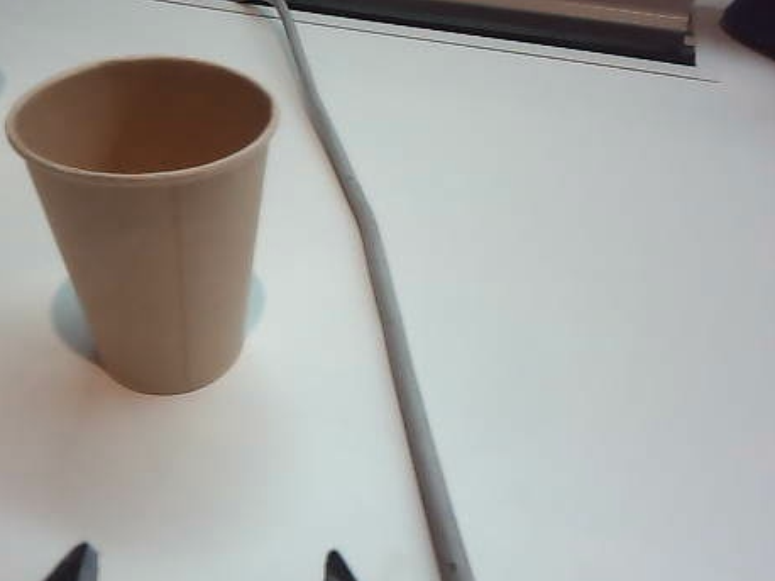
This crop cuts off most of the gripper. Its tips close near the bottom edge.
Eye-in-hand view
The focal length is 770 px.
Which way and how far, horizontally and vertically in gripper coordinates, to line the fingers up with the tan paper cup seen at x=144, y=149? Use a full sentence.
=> The sideways and vertical offset from the gripper's axis to the tan paper cup seen at x=144, y=149 is 4.0 cm to the left and 2.2 cm down.
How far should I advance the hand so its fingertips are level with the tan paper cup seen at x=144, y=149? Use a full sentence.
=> The gripper's remaining advance to be level with the tan paper cup seen at x=144, y=149 is 18.3 cm.
